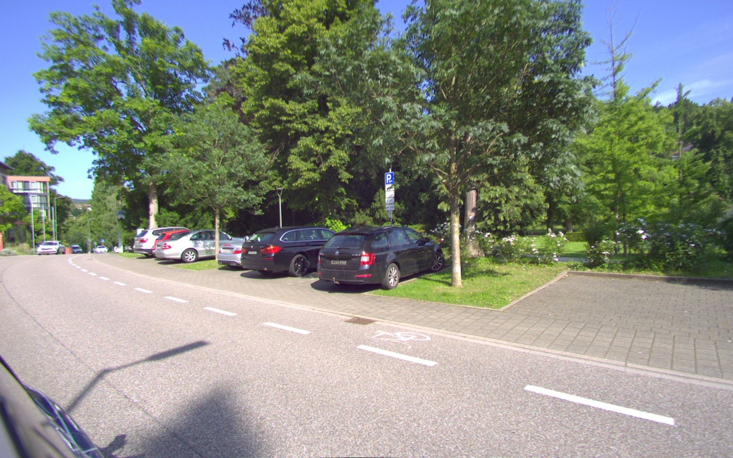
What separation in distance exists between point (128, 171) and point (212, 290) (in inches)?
955

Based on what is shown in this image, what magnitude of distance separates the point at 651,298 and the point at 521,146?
3475mm

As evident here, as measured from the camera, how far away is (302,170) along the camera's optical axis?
22357 millimetres

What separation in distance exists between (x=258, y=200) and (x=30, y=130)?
74.4ft

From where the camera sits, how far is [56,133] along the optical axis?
2596 centimetres

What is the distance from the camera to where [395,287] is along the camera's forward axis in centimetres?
888

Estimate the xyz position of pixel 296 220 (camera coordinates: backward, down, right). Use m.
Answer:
(-43.76, -0.80, -7.40)

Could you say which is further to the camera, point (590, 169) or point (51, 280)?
point (590, 169)

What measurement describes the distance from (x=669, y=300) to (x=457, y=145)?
4.77m

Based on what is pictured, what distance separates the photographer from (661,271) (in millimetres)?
8751

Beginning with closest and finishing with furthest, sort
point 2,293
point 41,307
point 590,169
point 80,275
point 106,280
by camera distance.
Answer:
point 41,307, point 2,293, point 106,280, point 80,275, point 590,169

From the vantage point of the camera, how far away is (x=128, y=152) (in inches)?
997

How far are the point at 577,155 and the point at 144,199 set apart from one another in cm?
3451

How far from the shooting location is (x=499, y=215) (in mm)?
19572

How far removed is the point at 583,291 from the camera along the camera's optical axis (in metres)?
7.57

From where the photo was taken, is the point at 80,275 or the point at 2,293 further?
the point at 80,275

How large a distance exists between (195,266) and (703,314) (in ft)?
50.5

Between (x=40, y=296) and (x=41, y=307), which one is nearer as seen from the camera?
(x=41, y=307)

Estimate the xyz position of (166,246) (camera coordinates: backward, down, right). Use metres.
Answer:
(-16.70, 0.80, -8.54)

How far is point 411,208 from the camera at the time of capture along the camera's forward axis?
26182 mm

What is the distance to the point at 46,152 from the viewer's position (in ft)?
90.4

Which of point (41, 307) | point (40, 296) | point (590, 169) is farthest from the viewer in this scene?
point (590, 169)

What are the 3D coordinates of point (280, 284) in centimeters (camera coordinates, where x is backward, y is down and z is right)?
(-1046, 151, -222)
